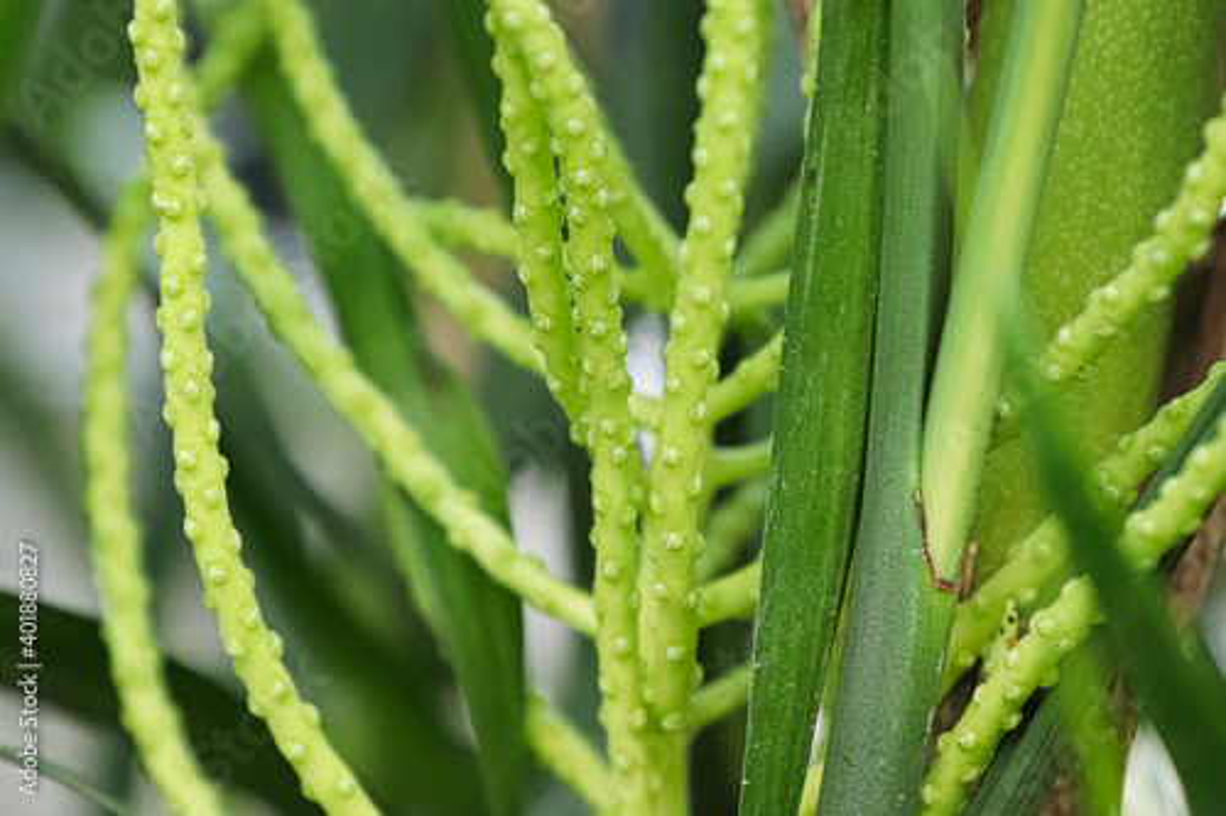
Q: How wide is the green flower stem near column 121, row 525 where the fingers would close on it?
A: The breadth of the green flower stem near column 121, row 525 is about 0.6 cm.
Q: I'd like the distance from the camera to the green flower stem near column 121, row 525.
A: From the viewpoint of this photo, the green flower stem near column 121, row 525 is 28.5 cm away.
